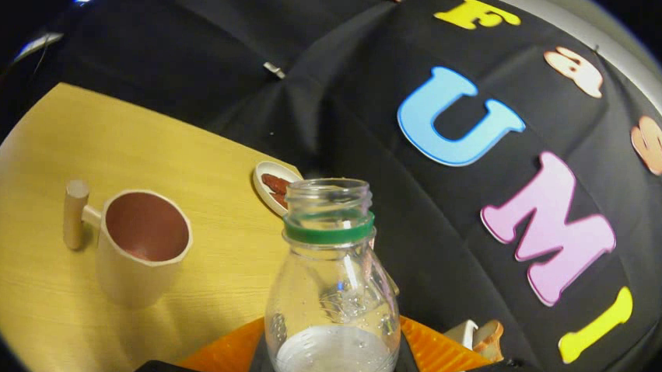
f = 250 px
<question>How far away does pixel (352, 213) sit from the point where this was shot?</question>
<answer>9.1 cm</answer>
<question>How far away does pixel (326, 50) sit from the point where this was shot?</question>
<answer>94.5 cm</answer>
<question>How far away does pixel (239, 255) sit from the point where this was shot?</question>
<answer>38.2 cm</answer>
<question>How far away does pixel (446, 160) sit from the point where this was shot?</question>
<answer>60.3 cm</answer>
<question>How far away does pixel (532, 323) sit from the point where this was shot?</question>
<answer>39.5 cm</answer>
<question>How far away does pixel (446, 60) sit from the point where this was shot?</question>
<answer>66.5 cm</answer>
